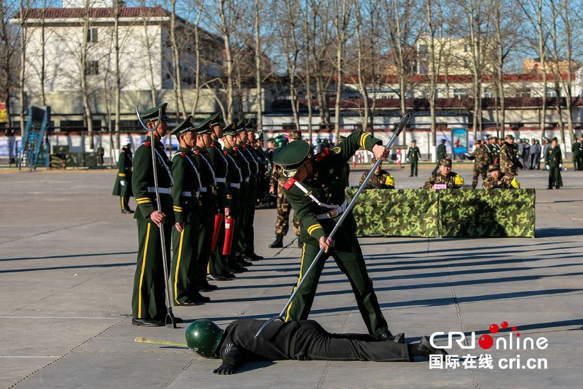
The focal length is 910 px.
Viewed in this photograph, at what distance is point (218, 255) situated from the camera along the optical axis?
40.2 ft

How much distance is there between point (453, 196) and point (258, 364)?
1007 centimetres

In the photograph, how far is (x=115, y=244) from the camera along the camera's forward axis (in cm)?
1623

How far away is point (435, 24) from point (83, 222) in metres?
45.8

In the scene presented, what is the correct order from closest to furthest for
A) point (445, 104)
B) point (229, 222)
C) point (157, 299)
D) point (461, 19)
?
point (157, 299) → point (229, 222) → point (461, 19) → point (445, 104)

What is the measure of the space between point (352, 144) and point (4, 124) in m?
75.0

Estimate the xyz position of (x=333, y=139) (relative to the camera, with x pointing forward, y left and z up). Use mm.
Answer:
(63594, -2979, 3843)

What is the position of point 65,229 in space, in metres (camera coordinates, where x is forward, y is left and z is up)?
(18.88, 4.70, -0.74)

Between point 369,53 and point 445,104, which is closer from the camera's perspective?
point 369,53

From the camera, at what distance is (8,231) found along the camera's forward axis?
60.6 ft

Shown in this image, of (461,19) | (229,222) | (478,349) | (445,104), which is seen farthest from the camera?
(445,104)

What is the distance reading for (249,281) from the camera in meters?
12.0

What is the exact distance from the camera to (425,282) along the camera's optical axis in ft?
38.3

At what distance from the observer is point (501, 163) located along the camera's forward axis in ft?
80.7

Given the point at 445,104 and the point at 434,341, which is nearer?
the point at 434,341

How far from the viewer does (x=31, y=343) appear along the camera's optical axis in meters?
8.13

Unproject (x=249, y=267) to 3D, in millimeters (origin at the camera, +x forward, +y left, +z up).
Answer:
(13453, 630, -1082)

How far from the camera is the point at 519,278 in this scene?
38.9 feet

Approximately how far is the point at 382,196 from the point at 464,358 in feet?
32.6

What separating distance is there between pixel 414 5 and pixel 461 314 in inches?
2183

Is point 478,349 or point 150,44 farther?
point 150,44

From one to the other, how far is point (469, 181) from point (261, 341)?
2963 centimetres

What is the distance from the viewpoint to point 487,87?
258ft
